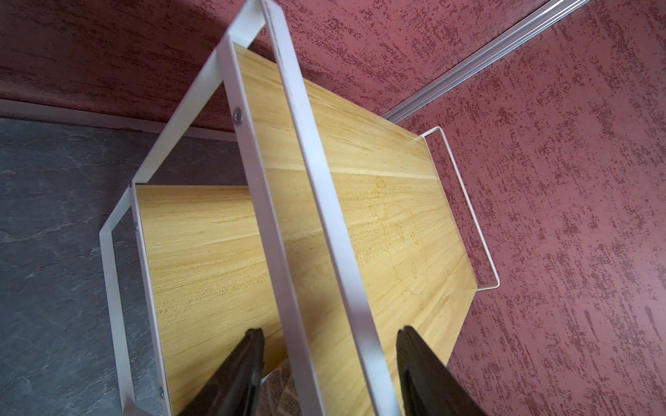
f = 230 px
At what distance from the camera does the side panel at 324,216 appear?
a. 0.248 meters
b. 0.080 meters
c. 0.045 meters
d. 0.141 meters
b

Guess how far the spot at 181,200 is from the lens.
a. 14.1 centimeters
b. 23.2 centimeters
b

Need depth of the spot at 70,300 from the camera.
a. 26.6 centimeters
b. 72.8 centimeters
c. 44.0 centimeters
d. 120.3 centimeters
a

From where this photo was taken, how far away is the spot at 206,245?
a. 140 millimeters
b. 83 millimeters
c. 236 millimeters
c

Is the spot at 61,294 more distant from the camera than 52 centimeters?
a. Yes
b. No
b

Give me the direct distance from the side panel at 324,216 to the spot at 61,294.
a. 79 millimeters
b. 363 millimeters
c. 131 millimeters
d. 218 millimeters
b

